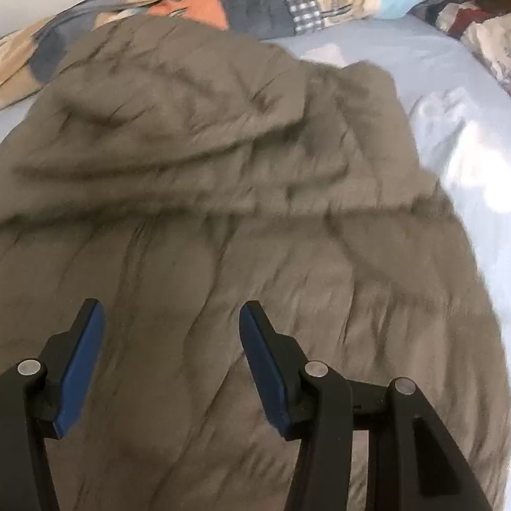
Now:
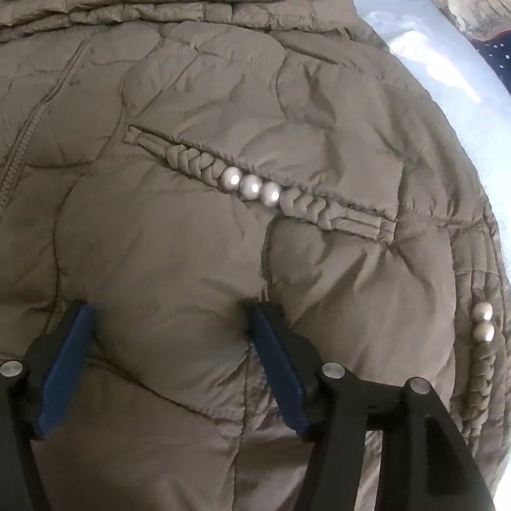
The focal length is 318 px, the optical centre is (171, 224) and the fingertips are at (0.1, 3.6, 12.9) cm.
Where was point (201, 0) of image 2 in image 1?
[252, 189]
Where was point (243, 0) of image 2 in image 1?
[299, 184]
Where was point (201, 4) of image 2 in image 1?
[251, 192]
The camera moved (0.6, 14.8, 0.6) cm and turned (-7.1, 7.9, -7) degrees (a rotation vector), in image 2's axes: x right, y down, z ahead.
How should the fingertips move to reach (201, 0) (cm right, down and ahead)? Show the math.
Match in image 1: (252, 189)
Lens distortion: too large to triangulate
Depth by eye ≈ 22.8 cm
Right of the camera ≈ 2.6 cm
Down from the camera ≈ -19.7 cm
Offset = (right, down, depth) − fingertips = (2.6, -19.7, 22.8) − (0.1, 3.6, 12.9) = (2.5, -23.3, 9.9) cm
Would closing now pinch that exact spot? no
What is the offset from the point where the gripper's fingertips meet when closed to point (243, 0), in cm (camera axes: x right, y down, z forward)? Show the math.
Match in image 1: (299, 184)
Lens distortion: too large to triangulate
Depth by eye ≈ 22.2 cm
Right of the camera ≈ 6.2 cm
Down from the camera ≈ -19.5 cm
Offset = (right, down, depth) − fingertips = (6.2, -19.5, 22.2) − (0.1, 3.6, 12.9) = (6.1, -23.1, 9.3) cm
Would closing now pinch that exact spot? no
